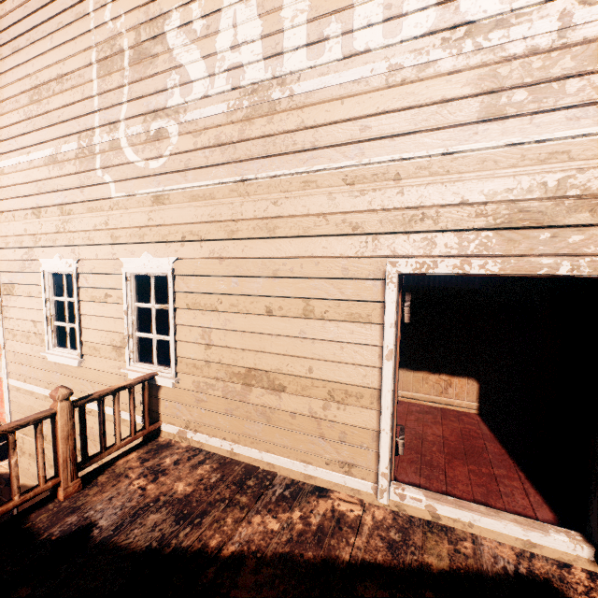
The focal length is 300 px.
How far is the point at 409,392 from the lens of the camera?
5.14 meters

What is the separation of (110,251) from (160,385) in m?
2.05

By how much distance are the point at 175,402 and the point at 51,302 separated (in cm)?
305

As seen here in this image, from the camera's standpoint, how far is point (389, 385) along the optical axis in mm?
2764

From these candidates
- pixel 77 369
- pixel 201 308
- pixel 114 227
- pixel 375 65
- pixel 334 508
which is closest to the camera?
pixel 375 65

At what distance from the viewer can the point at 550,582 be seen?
226 cm

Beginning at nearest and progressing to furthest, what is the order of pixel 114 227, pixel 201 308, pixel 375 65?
1. pixel 375 65
2. pixel 201 308
3. pixel 114 227

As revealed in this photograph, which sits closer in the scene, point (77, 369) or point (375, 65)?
point (375, 65)

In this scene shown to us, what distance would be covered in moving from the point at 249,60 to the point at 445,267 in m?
2.97

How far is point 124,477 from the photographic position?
11.0 ft

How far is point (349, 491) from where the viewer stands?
10.3 ft

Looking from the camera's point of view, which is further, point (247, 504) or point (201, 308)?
point (201, 308)

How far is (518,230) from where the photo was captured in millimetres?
2385

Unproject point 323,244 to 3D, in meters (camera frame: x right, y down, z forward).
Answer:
(0.25, -0.55, 3.04)

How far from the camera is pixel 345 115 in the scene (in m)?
2.84

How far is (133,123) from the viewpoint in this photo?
3.96m

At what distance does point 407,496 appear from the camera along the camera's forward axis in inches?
113

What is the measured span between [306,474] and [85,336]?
3.95 meters

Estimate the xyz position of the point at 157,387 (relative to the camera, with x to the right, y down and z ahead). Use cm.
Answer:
(-197, 123, 417)

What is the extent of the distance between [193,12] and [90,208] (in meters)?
2.90

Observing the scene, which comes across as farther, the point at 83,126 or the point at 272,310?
the point at 83,126

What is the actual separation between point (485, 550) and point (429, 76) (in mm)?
4028

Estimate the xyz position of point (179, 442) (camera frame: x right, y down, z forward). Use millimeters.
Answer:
(-1611, 1939, 4043)
